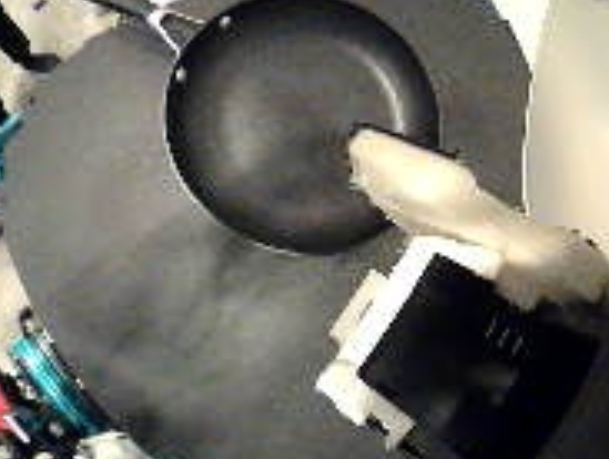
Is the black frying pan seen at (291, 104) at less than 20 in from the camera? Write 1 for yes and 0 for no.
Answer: 1
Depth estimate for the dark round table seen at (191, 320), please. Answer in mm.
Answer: Approximately 269 mm.
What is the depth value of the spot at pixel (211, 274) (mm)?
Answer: The spot at pixel (211, 274) sits about 271 mm away.
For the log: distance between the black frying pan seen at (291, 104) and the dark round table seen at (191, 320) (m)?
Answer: 0.266 m or so.
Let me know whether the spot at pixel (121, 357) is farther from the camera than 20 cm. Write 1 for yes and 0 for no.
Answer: 1
